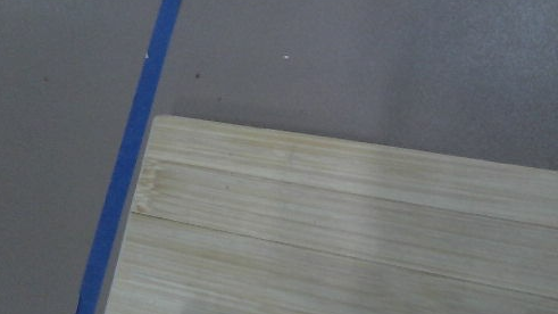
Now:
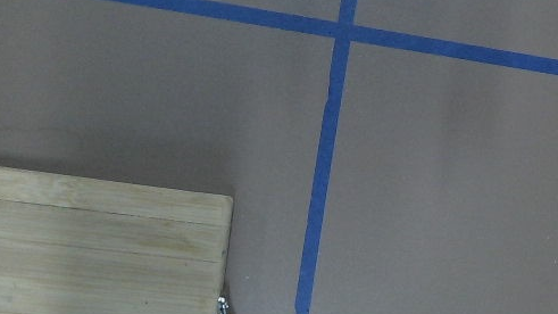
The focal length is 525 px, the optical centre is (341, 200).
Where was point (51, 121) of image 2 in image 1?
out of view
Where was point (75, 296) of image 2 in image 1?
out of view
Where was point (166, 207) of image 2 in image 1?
out of view
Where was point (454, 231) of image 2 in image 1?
out of view
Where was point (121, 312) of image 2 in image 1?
out of view
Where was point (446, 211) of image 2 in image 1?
out of view
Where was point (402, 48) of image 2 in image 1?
out of view
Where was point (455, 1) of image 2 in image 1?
out of view
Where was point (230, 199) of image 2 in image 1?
out of view
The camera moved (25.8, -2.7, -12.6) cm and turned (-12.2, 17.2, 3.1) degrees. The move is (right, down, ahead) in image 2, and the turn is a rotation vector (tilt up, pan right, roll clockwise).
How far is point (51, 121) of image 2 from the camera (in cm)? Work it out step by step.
Same point in image 1: out of view, so can't triangulate
Depth ≈ 33.2 cm
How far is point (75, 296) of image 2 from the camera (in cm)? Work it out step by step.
Same point in image 1: out of view, so can't triangulate
Depth ≈ 32.2 cm
